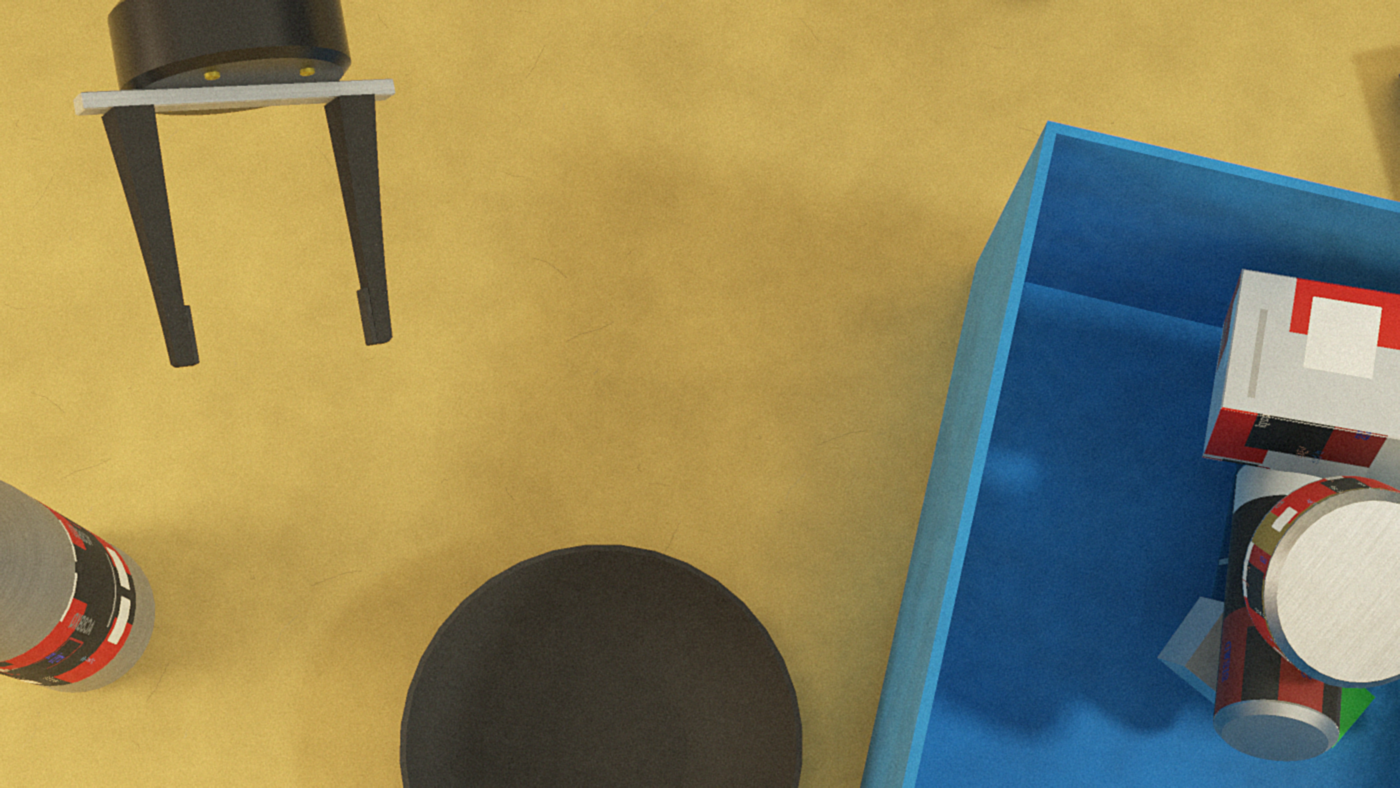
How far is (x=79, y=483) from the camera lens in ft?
3.624

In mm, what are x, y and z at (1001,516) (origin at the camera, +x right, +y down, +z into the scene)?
(151, 61, 1104)

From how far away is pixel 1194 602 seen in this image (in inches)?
43.15

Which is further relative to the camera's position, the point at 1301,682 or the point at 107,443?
the point at 107,443

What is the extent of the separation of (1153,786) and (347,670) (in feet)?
1.306

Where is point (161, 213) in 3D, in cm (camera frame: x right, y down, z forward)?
(-17.8, -6.0, 73.1)

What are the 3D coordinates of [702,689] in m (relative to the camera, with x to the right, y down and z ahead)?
(0.001, 0.144, 1.077)

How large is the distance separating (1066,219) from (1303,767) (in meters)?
0.297

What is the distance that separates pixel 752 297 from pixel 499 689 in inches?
9.29

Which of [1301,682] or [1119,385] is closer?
[1301,682]

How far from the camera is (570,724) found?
42.45 inches

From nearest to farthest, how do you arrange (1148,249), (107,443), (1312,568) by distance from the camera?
(1312,568), (1148,249), (107,443)

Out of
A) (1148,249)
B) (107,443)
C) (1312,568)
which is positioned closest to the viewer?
(1312,568)

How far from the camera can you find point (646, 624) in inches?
42.42

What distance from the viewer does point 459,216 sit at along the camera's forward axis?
1.136m

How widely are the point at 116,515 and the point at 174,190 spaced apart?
0.559 feet

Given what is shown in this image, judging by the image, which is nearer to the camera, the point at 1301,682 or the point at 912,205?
the point at 1301,682

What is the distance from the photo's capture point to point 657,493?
1107 millimetres

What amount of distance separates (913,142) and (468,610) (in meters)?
0.337

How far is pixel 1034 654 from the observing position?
3.574ft

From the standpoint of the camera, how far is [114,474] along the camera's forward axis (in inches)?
43.53

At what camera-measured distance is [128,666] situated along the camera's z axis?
1.079 meters

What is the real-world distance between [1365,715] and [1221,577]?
10.5 cm
